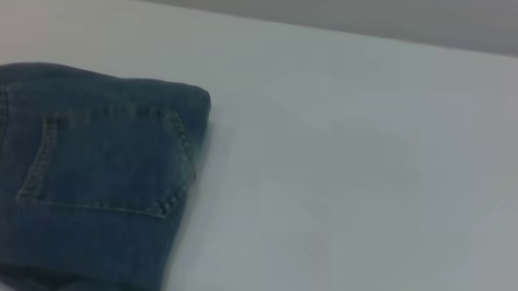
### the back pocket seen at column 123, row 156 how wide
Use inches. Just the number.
4.8

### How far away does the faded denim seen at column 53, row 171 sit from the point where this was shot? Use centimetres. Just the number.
51.1

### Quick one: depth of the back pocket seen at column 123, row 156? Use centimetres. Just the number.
53.1

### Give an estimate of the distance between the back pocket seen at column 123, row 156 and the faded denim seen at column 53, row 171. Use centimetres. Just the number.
5.5

